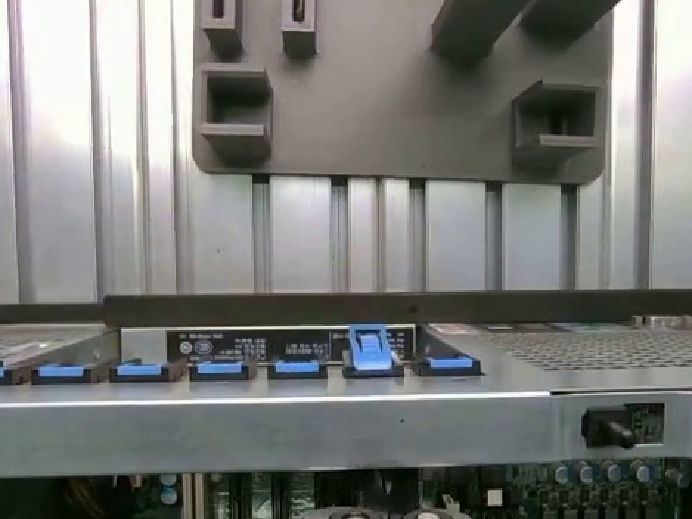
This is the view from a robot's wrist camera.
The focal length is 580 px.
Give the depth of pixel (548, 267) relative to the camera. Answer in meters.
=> The camera is 0.304 m from pixel (548, 267).
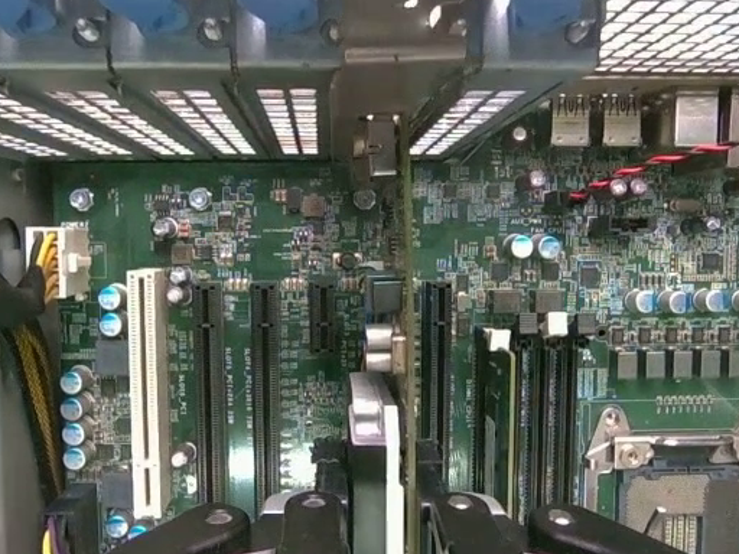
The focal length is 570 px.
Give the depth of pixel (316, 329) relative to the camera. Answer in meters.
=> The camera is 0.200 m from pixel (316, 329).
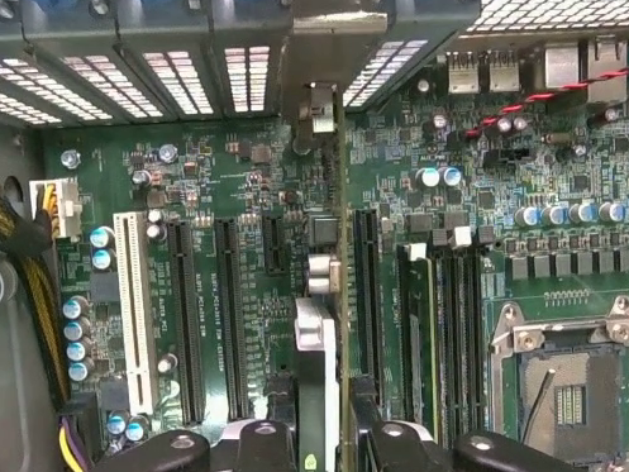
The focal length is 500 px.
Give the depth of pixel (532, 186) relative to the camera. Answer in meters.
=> The camera is 0.236 m from pixel (532, 186).
